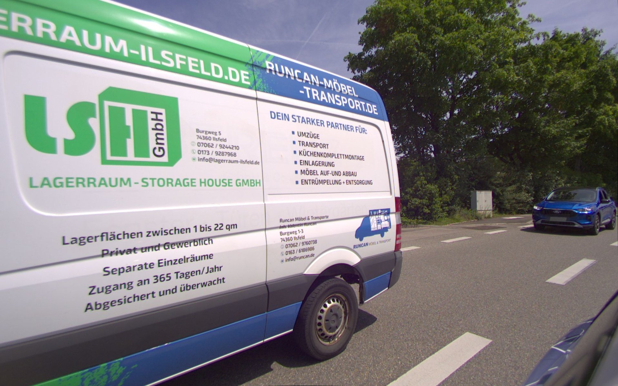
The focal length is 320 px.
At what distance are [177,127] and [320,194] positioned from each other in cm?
129

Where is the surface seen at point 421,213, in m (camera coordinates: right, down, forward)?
(5.38, 1.08, 14.78)

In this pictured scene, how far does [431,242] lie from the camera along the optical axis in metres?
9.16

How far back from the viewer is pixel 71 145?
1.66 m

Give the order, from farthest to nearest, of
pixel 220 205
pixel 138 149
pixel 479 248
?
pixel 479 248 > pixel 220 205 > pixel 138 149

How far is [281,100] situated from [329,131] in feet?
1.86

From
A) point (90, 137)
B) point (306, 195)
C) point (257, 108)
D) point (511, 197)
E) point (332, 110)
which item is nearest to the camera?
point (90, 137)

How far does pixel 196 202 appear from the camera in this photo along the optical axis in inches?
81.8

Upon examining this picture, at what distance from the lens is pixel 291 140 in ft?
8.69

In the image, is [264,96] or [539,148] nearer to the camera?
[264,96]

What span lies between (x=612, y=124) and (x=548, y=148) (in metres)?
10.7

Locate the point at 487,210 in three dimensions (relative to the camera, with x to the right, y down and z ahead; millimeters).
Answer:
(9263, 1045, 16237)

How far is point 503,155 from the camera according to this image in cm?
2039

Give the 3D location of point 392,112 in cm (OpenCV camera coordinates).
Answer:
(102, -87, 372)

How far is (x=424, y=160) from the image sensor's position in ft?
54.9

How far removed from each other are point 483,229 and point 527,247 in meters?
4.12

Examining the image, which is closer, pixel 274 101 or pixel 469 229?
pixel 274 101

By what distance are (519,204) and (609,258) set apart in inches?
496

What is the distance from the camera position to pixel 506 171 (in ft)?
59.6

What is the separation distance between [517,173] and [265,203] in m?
20.3

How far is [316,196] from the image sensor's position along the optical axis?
278 centimetres

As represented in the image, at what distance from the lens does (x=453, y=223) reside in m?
14.6

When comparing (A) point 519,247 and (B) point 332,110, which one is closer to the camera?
(B) point 332,110
